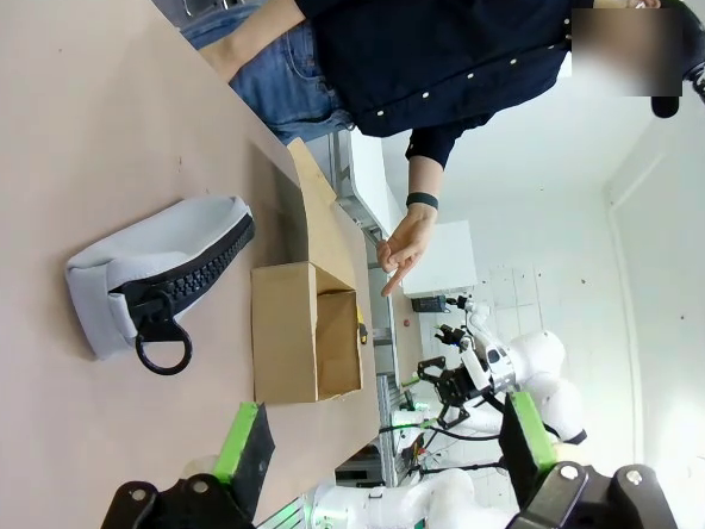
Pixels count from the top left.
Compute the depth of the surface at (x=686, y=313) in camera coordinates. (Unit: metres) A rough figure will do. 2.1 m.
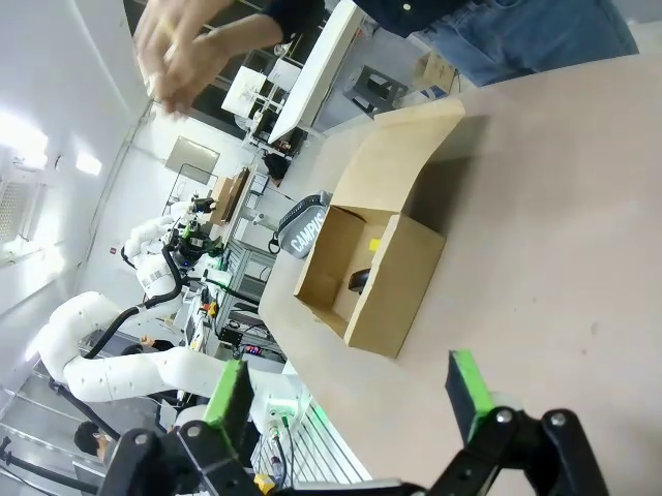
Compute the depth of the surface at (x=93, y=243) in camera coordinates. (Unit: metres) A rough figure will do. 5.1 m.
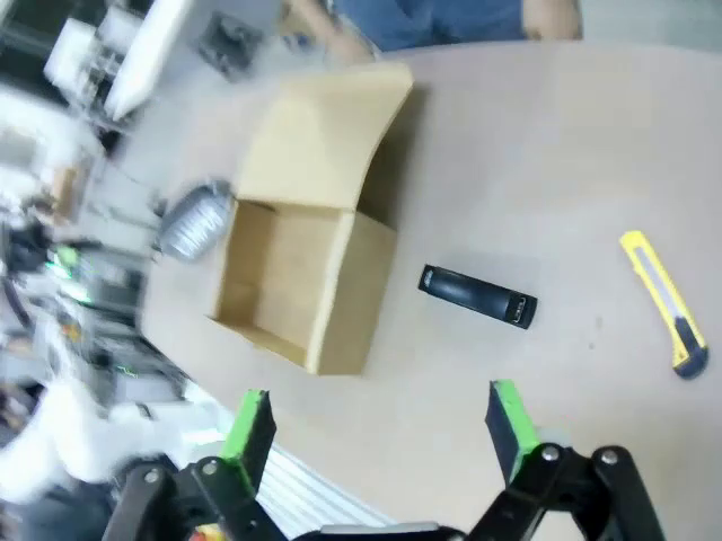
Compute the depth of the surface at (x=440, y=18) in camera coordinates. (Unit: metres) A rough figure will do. 0.5 m.
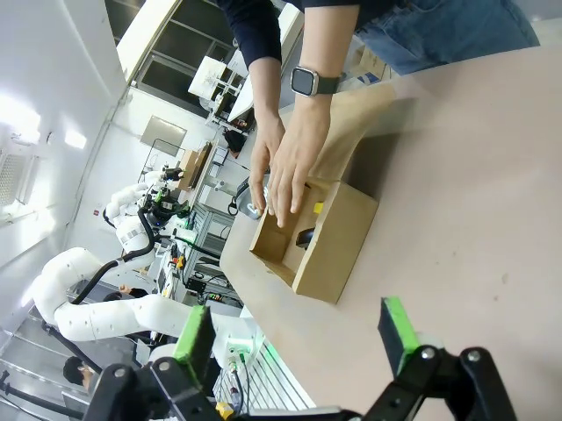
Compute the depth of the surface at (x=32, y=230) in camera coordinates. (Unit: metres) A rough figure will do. 3.1 m.
